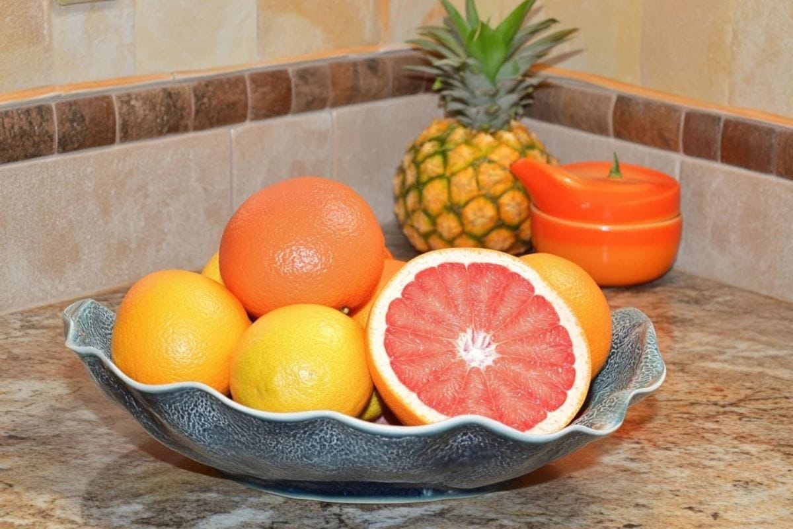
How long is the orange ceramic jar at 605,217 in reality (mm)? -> Approx. 144 millimeters.
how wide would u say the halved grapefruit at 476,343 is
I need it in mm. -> Approx. 125 millimeters.
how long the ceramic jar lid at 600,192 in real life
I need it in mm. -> Approx. 128 millimeters.
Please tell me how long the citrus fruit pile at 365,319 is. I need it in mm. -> Approx. 271 millimeters.
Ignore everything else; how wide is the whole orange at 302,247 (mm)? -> Approx. 95 millimeters.
